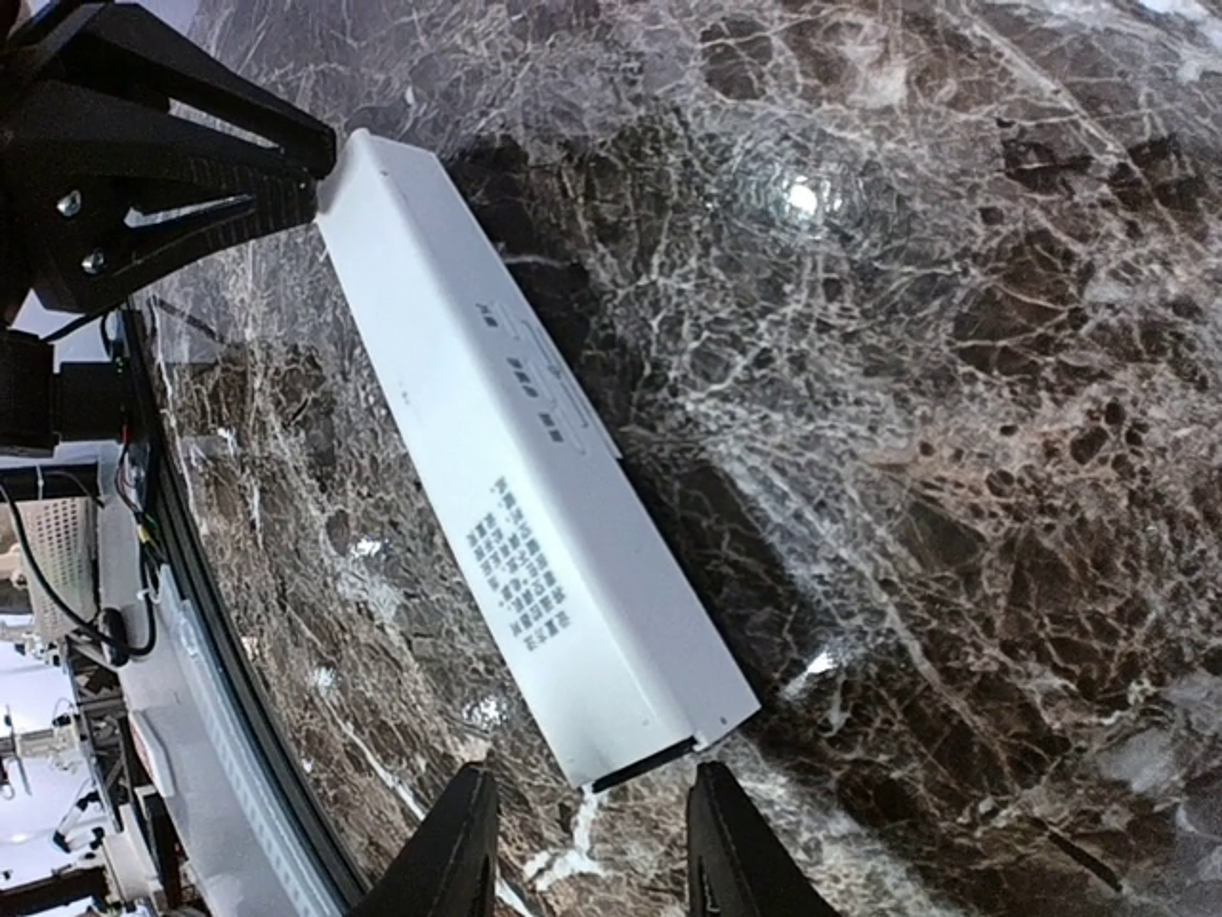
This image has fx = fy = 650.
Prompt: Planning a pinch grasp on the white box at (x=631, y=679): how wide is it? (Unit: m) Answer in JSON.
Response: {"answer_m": 0.034}

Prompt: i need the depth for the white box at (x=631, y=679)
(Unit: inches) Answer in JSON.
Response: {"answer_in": 3.6}

